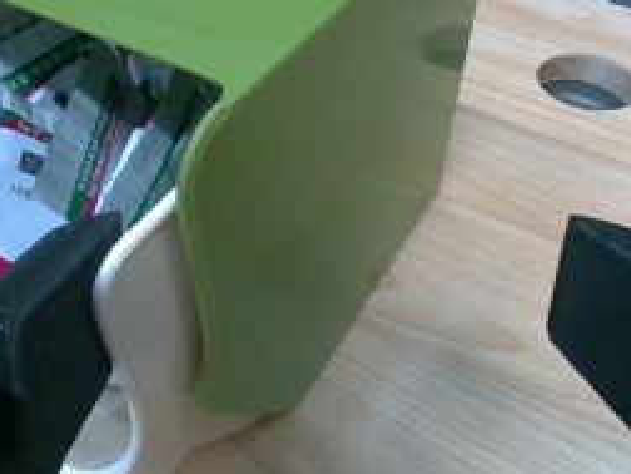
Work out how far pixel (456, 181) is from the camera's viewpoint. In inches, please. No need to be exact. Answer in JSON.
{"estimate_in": 10}
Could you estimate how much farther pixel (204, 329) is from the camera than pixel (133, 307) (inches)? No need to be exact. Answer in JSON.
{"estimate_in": 1}
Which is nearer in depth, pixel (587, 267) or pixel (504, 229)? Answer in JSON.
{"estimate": "pixel (587, 267)"}
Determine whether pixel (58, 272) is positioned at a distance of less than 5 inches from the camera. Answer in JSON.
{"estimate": true}
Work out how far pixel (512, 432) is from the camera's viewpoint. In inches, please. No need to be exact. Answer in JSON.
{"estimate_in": 7}
